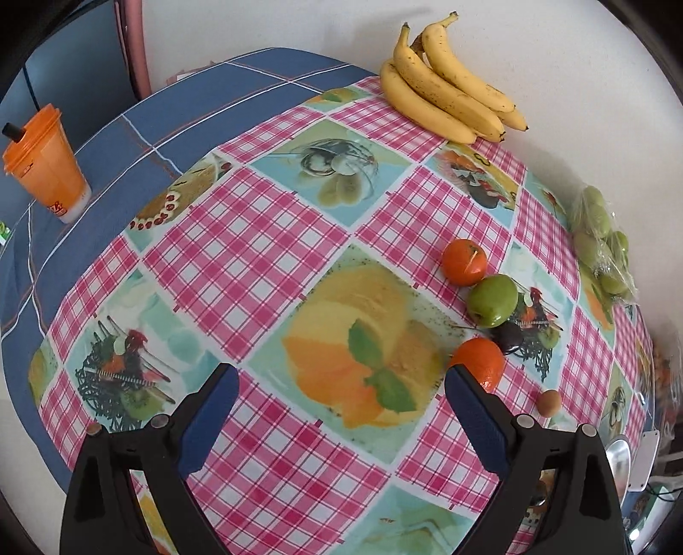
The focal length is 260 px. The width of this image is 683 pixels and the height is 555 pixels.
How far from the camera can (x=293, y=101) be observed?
271 millimetres

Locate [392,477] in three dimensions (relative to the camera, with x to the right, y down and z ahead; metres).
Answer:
(0.035, 0.122, 0.140)

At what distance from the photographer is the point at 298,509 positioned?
12.4cm

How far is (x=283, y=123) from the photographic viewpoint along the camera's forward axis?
0.807ft

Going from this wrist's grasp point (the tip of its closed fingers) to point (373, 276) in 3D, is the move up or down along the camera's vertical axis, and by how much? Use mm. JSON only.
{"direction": "up", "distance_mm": 48}

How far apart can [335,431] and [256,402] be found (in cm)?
5.2

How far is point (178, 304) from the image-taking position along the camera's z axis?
0.161 m

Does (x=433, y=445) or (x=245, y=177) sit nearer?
(x=433, y=445)

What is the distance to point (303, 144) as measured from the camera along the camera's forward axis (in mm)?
235

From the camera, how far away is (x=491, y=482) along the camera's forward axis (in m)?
0.143

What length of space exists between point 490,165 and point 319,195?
25.1cm

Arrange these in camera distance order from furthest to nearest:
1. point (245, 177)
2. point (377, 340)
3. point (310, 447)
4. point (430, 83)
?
point (430, 83) > point (245, 177) > point (377, 340) > point (310, 447)

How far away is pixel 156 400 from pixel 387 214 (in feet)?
0.755

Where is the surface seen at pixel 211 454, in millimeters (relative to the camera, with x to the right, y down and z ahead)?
(-82, 102, 128)

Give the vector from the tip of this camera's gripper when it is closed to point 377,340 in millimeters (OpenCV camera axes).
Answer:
(25, -3, 44)

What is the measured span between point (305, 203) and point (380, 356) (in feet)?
0.437

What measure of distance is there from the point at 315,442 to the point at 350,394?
3.9cm

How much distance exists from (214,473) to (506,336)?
0.749ft

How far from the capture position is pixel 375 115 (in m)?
0.278

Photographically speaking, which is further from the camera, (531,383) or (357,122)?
(357,122)

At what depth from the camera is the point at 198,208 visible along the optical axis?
192mm

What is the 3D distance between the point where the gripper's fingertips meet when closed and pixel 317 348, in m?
0.039

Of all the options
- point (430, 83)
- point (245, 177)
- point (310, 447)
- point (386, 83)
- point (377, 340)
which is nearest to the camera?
point (310, 447)

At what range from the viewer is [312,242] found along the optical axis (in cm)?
19.4

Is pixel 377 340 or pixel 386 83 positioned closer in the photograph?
pixel 377 340

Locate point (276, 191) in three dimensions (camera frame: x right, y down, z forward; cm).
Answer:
(-5.4, -8.6, 20.6)

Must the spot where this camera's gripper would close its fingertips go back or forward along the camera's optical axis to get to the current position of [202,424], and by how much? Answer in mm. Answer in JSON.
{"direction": "back", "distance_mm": 60}
